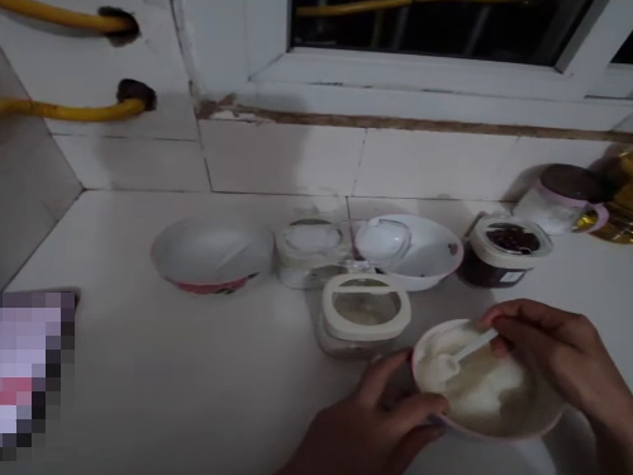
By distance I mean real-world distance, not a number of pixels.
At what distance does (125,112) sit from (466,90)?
39.2 cm

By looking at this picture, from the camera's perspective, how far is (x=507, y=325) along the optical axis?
1.039 ft

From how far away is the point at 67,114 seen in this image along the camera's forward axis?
1.424 ft

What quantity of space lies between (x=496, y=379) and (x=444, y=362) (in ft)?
0.144

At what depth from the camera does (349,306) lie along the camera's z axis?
0.411 metres

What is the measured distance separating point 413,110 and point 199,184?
0.313 metres

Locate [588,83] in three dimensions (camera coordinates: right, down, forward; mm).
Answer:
(335, -250, 444)

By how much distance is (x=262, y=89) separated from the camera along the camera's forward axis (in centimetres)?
44.7

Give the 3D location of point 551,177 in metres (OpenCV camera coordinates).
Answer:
(0.322, -0.108, 0.513)

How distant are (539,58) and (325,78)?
0.277 meters

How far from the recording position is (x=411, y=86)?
0.444 m

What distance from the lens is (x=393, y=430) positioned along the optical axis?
0.278 metres

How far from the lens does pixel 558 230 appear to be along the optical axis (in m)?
0.532

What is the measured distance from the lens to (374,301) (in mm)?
427

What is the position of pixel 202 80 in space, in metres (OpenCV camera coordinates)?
(-0.126, -0.232, 0.436)

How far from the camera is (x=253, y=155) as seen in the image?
0.506m

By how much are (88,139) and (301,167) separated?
25.8 cm
